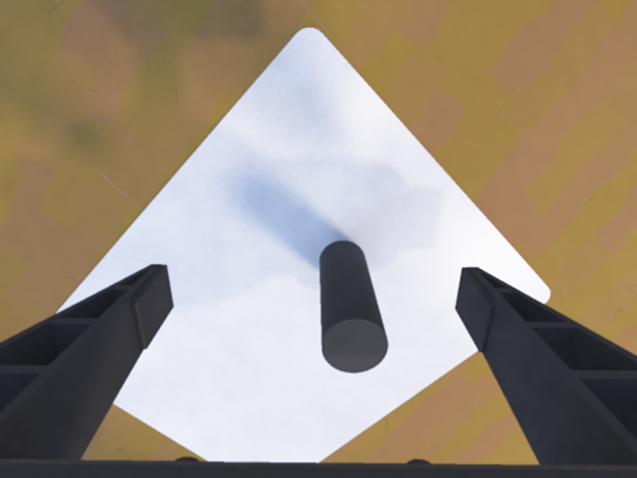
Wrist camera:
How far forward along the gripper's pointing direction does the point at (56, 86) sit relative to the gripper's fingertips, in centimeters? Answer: Roughly 7.1 cm.
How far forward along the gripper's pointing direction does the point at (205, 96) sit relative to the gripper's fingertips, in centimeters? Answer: Roughly 7.2 cm.
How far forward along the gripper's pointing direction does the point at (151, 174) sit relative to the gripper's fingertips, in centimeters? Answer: Roughly 7.2 cm.
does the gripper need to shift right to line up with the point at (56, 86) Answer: nope
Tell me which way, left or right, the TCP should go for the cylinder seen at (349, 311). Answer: right
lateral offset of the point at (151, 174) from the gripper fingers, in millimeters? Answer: Maybe 85 mm left.
